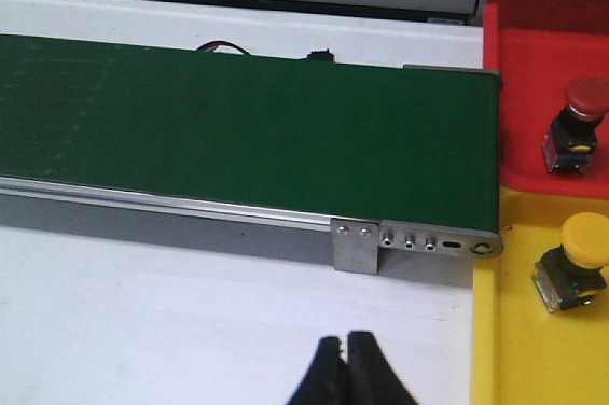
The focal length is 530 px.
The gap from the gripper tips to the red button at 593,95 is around 35.1 cm.
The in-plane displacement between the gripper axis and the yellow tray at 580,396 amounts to 15.1 cm right and 15.2 cm down.
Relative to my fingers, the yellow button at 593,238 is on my right.
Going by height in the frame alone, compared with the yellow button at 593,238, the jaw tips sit lower.
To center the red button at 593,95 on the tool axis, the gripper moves 17.8 cm right and 2.7 cm up.
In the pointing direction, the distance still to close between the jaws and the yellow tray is 19.1 cm.
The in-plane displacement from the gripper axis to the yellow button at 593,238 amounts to 14.8 cm right and 4.7 cm down.
